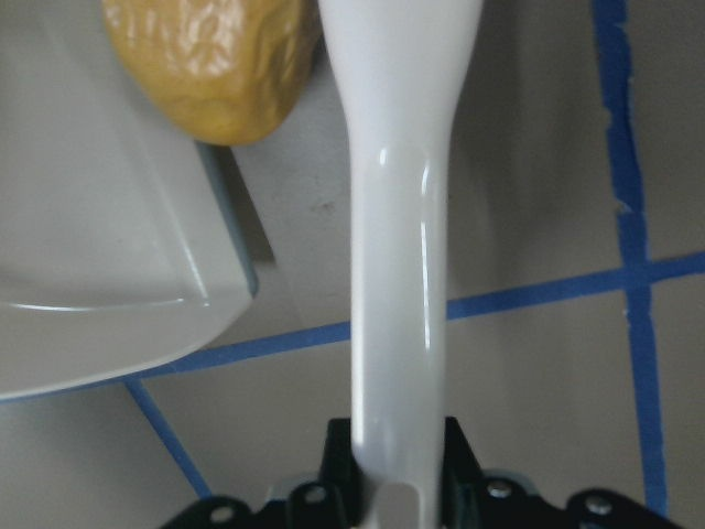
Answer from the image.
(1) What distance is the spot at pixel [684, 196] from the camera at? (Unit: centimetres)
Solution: 18.1 cm
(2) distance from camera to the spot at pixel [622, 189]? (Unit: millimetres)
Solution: 182 mm
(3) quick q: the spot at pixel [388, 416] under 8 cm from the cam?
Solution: no
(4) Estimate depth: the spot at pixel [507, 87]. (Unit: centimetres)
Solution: 17.2 cm
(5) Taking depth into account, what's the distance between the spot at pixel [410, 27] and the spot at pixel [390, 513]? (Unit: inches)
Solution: 4.5 in
